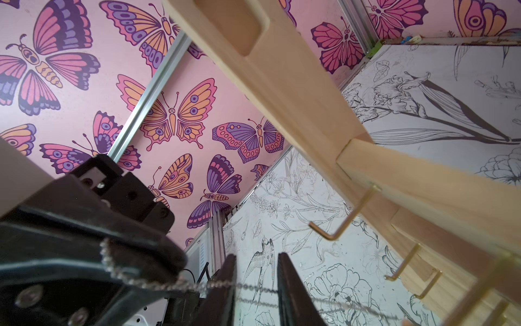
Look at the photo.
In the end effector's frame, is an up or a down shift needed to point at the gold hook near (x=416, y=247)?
Down.
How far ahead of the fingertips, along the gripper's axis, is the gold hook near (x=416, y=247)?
1.1 in.
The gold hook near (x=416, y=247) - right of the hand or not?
Yes.
